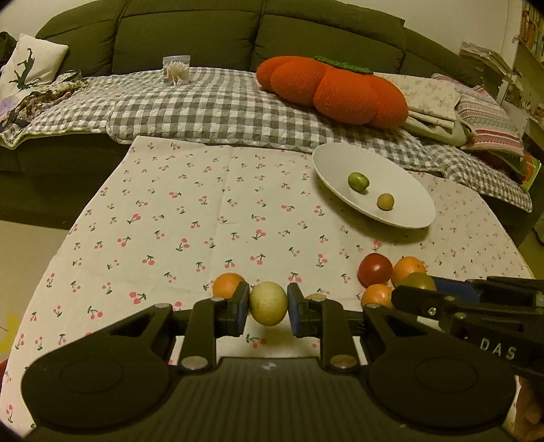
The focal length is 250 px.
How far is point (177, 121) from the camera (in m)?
0.41
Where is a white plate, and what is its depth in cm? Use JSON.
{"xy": [335, 160], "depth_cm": 39.3}
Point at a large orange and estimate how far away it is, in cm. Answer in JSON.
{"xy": [223, 287], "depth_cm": 19.8}
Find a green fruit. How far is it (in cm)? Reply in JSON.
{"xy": [357, 181], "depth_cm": 37.0}
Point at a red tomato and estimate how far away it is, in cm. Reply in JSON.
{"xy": [374, 267], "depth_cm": 24.4}
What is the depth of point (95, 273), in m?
0.21
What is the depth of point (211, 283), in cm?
23.4
